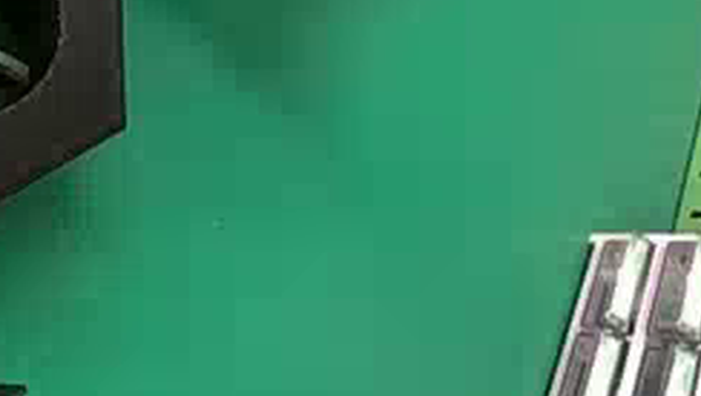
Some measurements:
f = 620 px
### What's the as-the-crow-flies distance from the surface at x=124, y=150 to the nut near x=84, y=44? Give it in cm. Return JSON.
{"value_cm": 6.2}

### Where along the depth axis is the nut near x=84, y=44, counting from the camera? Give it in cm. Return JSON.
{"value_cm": 15.2}

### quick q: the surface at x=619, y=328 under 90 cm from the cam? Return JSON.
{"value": true}

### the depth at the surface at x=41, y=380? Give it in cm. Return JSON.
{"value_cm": 18.4}

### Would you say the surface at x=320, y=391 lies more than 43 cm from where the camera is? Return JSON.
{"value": false}

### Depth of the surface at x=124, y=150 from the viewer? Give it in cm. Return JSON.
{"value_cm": 20.9}

